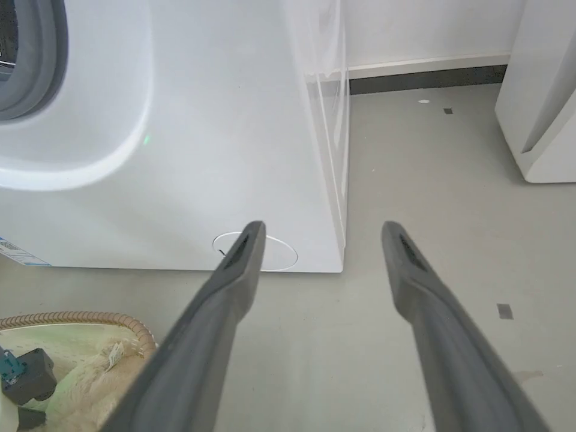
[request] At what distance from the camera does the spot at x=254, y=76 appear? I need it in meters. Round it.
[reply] About 0.20 meters from the camera.
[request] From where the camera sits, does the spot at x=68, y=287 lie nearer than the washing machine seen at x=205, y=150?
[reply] Nope
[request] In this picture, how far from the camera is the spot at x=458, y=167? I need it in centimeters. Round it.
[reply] About 53 centimeters.
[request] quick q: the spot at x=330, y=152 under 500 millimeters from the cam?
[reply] Yep
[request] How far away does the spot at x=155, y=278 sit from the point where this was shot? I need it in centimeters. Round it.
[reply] Somewhere near 53 centimeters.
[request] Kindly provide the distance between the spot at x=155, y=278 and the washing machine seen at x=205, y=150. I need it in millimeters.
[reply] About 357 millimeters.
